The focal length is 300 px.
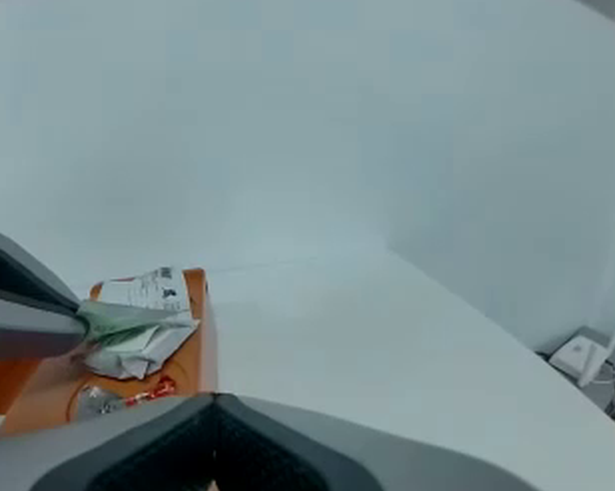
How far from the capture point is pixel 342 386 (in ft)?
0.884

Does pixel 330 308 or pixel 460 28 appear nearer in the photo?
pixel 330 308

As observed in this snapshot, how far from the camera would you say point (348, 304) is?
0.403 metres

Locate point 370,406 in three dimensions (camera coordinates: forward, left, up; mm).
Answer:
(247, -58, -135)

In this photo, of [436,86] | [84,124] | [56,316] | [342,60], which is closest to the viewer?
[56,316]

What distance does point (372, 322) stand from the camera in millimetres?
364

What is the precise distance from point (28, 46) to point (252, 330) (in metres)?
0.579

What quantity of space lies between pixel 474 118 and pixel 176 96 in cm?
54.8

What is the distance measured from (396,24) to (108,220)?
0.603m

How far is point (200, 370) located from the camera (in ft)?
0.605

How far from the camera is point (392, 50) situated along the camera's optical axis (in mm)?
480

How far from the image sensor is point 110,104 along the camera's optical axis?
38.2 centimetres

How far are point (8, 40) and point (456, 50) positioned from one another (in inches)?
31.52

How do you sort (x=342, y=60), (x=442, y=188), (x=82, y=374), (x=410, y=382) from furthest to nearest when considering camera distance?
(x=442, y=188), (x=342, y=60), (x=410, y=382), (x=82, y=374)

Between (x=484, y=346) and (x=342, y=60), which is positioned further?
(x=342, y=60)

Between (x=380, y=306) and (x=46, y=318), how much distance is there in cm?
36.1

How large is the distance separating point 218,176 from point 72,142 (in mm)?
254

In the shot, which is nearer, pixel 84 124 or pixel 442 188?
pixel 84 124

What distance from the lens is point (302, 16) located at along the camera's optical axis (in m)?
0.425

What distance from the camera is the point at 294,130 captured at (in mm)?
477

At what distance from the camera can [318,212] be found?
53.2 centimetres

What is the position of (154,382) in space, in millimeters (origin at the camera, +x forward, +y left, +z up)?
(165, 93, -89)

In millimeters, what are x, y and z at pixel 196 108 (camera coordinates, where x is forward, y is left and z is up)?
(425, 165, 216)
